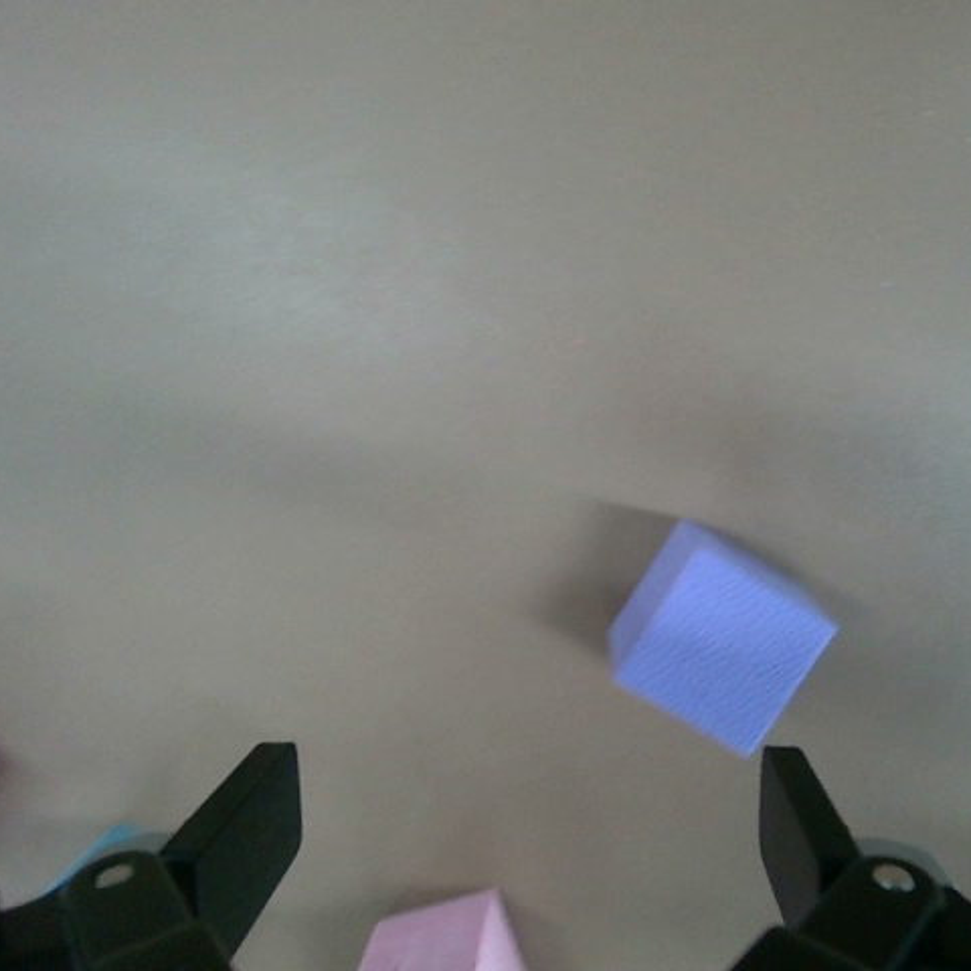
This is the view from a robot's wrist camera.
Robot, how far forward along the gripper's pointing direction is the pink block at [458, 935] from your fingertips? 0.171 metres
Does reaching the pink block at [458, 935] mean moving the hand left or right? left
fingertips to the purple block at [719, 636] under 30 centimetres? yes
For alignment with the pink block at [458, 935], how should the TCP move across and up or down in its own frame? 0.044 metres to the left; 0.151 metres down
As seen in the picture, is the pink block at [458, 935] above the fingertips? no
